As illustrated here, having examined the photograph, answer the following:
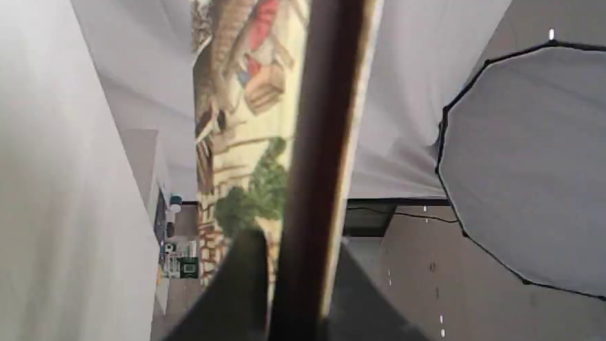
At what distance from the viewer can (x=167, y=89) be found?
175.7 cm

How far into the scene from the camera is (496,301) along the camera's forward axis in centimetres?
474.5

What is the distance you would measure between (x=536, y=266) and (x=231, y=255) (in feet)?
7.100

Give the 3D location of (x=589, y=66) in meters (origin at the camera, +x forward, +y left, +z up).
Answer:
(2.211, -1.003, 0.369)

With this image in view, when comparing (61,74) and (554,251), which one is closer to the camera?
(61,74)

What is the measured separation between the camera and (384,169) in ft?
7.998

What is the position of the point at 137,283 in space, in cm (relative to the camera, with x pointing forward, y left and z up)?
(70.0, 18.7, -12.7)

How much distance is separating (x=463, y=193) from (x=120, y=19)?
1305 millimetres

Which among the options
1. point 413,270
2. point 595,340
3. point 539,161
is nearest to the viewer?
point 539,161

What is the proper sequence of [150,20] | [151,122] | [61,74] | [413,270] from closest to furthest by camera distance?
[61,74]
[150,20]
[151,122]
[413,270]

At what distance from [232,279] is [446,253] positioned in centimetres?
552.4

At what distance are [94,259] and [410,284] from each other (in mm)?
5788

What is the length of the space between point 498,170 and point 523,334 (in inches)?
103.32

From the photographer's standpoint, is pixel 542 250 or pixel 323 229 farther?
pixel 542 250

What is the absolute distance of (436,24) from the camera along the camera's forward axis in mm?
1696

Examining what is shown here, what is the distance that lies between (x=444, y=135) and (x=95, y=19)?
1.286 meters

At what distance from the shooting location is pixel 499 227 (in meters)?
2.149

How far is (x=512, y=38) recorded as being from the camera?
2228 millimetres

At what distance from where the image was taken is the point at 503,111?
2224 mm

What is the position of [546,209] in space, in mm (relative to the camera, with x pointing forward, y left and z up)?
(2137, -814, -127)

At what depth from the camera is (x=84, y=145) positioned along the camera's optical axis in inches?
18.34

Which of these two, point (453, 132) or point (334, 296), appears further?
point (453, 132)

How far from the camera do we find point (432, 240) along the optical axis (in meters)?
5.681
